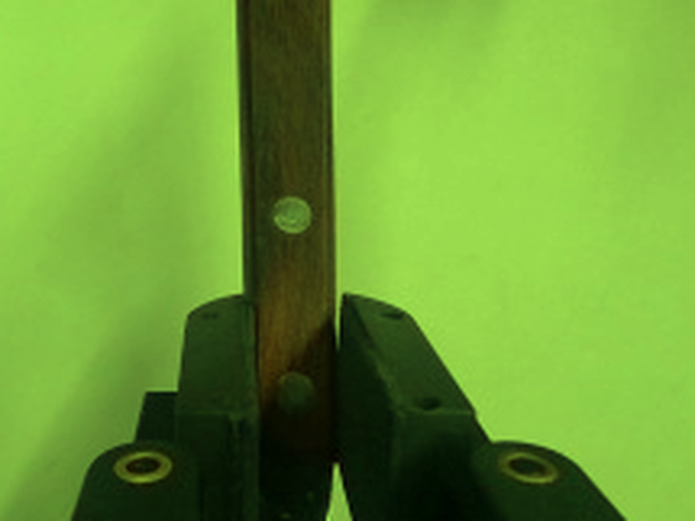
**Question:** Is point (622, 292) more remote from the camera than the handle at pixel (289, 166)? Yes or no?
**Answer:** Yes.

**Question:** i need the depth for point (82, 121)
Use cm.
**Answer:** 16.1 cm.

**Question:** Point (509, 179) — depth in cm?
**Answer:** 18.8 cm.

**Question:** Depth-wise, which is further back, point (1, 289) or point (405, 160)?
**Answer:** Point (405, 160).

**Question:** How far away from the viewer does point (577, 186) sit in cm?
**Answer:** 19.4 cm.

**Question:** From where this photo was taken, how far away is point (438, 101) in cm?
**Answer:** 19.6 cm.

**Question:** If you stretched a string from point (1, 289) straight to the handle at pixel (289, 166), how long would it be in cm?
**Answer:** 7.7 cm.

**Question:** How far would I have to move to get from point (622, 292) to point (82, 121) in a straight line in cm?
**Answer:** 13.5 cm.

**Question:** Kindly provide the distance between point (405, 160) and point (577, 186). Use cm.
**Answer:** 4.6 cm.

